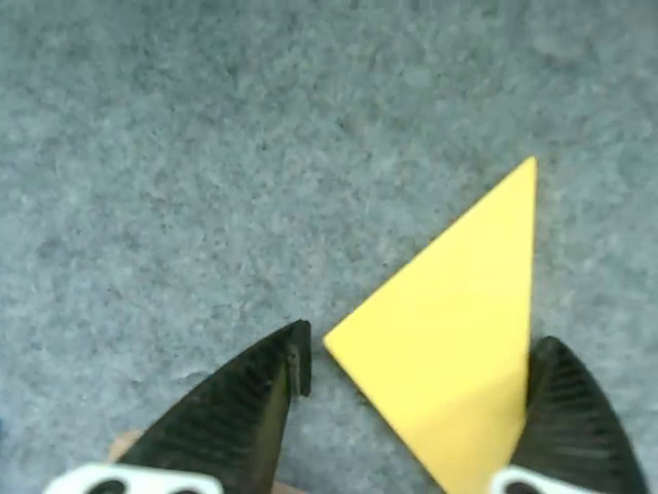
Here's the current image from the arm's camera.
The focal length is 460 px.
So how far away from us is pixel (227, 377) in this picture? (Unit: inches)

3.9 inches

How far apart, point to point, are pixel (42, 237) and pixel (332, 46)? (Unit: inches)

4.0 inches

Which of pixel (204, 424) and pixel (190, 271) is the camera farther from?

pixel (190, 271)

Need depth of pixel (332, 46) from the camera. (Unit: inches)

5.2 inches

Camera-to-pixel (42, 237) range? (Unit: inches)

5.4 inches

How far is pixel (204, 424) from pixel (363, 152)? (Unit: inches)

3.1 inches

Give the 3D distance separating pixel (154, 362) and pixel (227, 377). (Unit: inches)

1.6 inches

depth from camera for pixel (154, 362)
(Unit: inches)

5.0 inches

